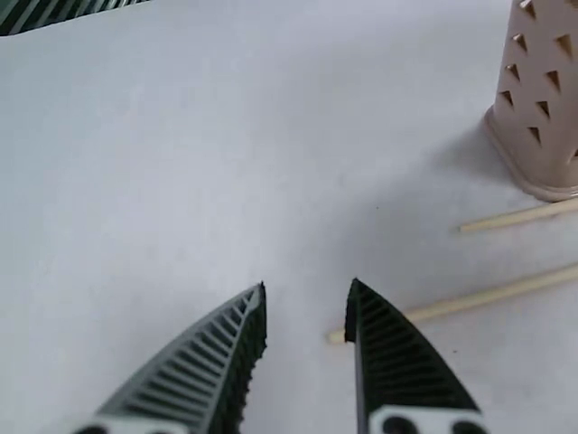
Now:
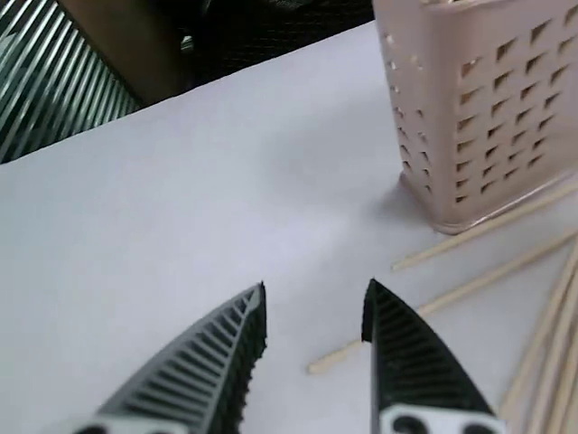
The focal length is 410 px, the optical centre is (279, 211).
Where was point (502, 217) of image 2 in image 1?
out of view
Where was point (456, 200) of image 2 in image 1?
[574, 155]
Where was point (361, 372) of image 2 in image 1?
hidden
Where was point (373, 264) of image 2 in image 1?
[433, 222]
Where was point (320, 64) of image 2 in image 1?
out of view
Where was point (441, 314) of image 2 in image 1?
[518, 301]
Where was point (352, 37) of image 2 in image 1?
out of view
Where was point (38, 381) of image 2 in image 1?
out of view
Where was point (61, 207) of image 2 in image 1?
[54, 97]
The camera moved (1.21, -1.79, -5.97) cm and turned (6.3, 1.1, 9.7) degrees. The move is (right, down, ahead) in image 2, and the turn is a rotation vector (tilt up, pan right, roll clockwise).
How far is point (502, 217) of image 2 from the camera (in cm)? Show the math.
In image 1: out of view, so can't triangulate
Depth ≈ 24.1 cm
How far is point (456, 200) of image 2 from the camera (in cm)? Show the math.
In image 1: (574, 155)
Lens distortion: small
Without the rotation = (574, 155) rotated by (-6.3, -1.1, -9.7) degrees = (548, 154)
Disparity in x = 548 - 456 = 92 px
Pixels from centre = 548 - 279 = 269 px
Depth = (focal length × move right - pixels from centre × move ahead) / disparity = (410 × 1.21 - 269 × (-5.97)) / 92 = (496.1 - (-1605.93)) / 92 = 2102.03 / 92 = 22.8 cm
